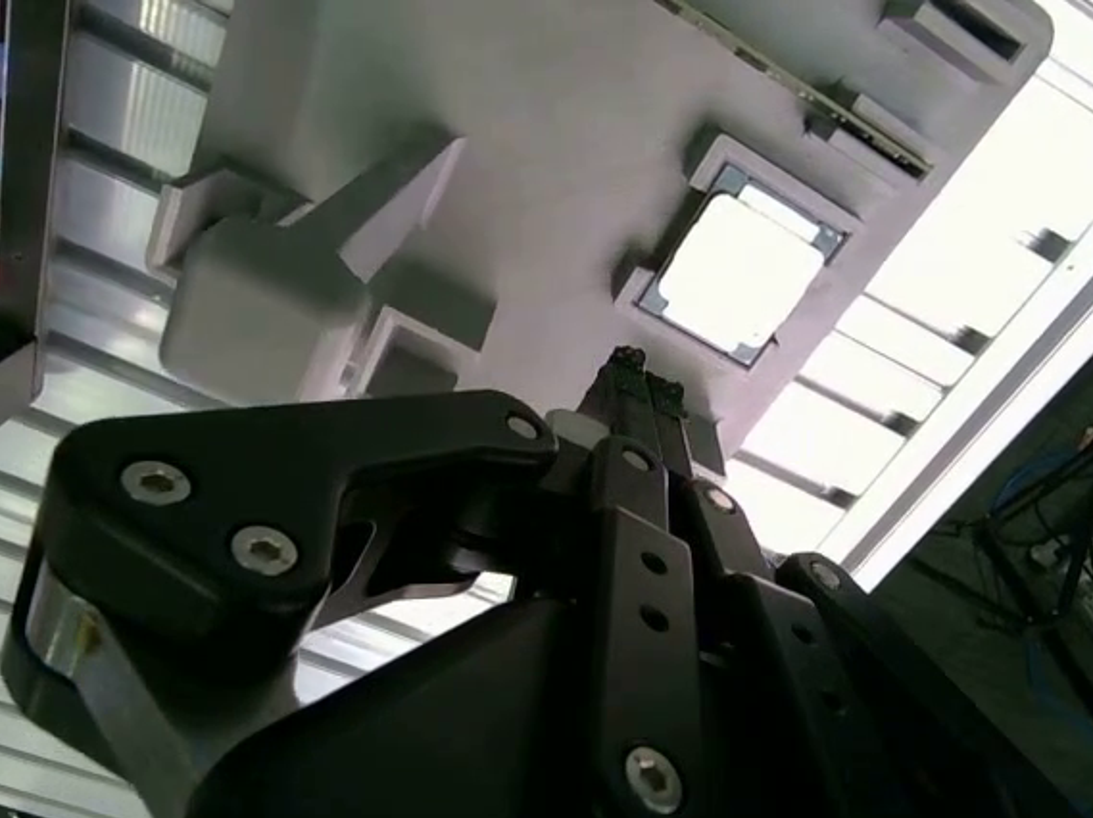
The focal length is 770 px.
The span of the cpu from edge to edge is 4.4 centimeters.
